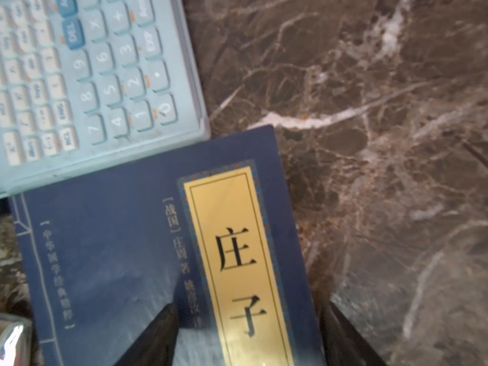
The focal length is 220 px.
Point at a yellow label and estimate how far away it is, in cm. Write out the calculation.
Position in the image: (223, 201)
Opposite edges: (207, 280), (272, 265)
Apparent size = √((272 - 207)² + (280 - 265)²) = 67 px
Actual size ≈ 2.6 cm
Distance from the camera = focal length × actual size / apparent size = 220 × 2.6 / 67 = 8.5 cm
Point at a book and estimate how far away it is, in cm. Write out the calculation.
Position in the image: (169, 227)
Opposite edges: (32, 305), (299, 244)
Apparent size = √((299 - 32)² + (305 - 244)²) = 274 px
Actual size ≈ 11.5 cm
Distance from the camera = focal length × actual size / apparent size = 220 × 11.5 / 274 = 9.2 cm
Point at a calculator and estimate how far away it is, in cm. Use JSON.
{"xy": [71, 84], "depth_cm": 9.3}
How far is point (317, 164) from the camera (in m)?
0.103
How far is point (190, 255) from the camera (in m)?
0.085
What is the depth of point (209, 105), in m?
0.106
